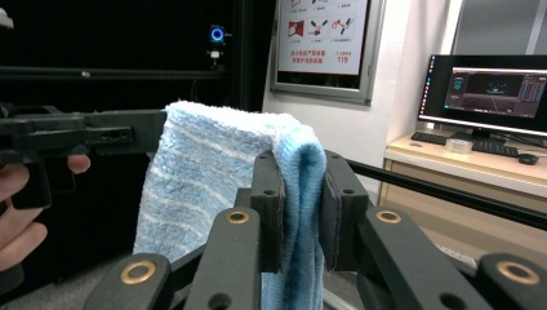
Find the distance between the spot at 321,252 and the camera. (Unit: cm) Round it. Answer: Its depth is about 10 cm.
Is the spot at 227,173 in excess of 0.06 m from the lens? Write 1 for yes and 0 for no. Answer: 1
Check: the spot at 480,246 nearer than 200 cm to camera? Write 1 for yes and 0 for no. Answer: 1
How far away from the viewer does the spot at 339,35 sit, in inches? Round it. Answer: Depth: 53 in.
